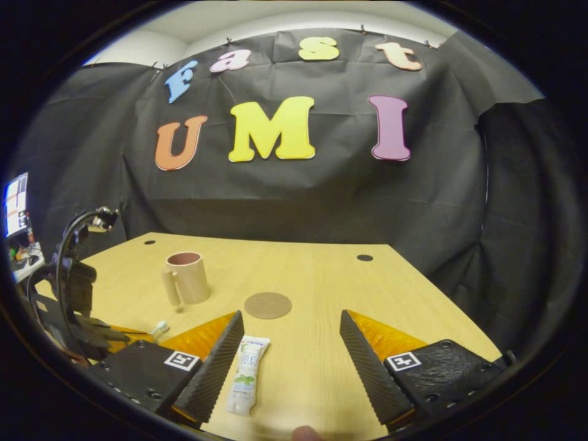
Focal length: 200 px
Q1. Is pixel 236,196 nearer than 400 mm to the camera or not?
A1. no

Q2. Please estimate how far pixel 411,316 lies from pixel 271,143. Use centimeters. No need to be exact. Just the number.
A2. 79

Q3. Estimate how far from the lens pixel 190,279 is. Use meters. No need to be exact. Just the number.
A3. 0.32

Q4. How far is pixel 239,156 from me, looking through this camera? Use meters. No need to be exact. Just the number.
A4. 0.77

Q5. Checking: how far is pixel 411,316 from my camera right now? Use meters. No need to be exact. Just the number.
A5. 0.28

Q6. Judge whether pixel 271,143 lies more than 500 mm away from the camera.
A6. yes

